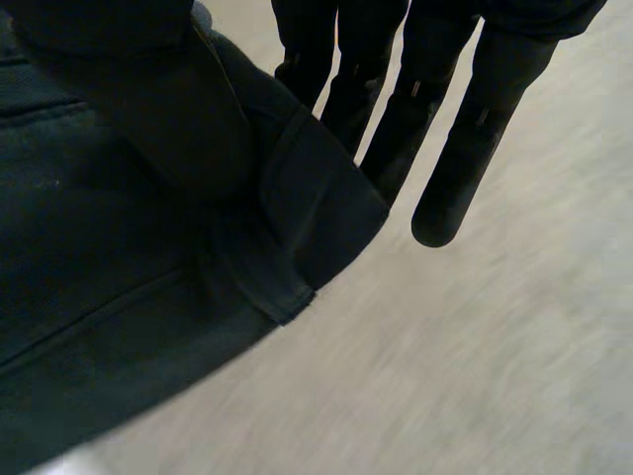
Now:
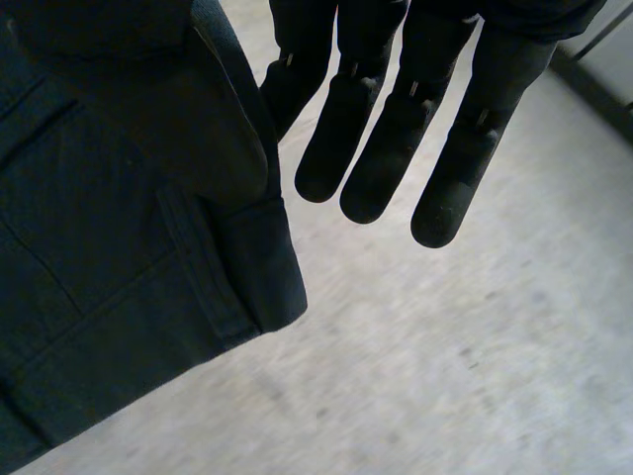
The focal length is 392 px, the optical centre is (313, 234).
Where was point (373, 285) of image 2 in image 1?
[524, 143]
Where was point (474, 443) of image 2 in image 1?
out of view
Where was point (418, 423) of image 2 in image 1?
[594, 259]
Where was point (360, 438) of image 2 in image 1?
[536, 278]
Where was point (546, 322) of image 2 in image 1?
out of view
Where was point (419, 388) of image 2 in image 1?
[590, 228]
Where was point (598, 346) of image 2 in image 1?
out of view
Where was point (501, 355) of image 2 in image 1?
out of view
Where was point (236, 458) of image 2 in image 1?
[429, 303]
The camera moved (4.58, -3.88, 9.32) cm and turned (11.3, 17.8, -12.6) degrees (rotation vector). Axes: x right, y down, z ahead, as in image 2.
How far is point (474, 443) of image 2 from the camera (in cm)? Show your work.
In image 1: out of view, so can't triangulate
Depth ≈ 54.9 cm
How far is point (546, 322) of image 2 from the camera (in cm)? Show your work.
In image 1: out of view, so can't triangulate
Depth ≈ 68.4 cm
